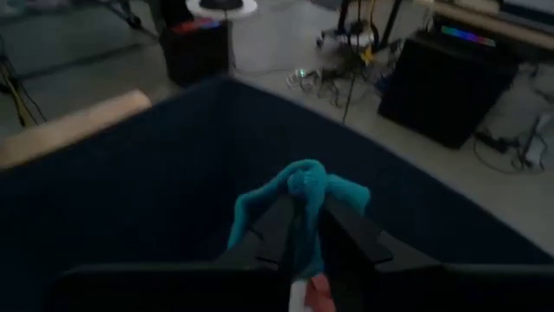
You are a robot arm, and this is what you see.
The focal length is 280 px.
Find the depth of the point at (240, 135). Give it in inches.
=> 14.0 inches
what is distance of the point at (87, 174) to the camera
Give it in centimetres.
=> 24.4 centimetres
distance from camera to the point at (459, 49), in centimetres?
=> 154.4 centimetres
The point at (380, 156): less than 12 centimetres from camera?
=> no
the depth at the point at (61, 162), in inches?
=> 8.9 inches
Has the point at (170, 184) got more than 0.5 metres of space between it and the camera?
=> no
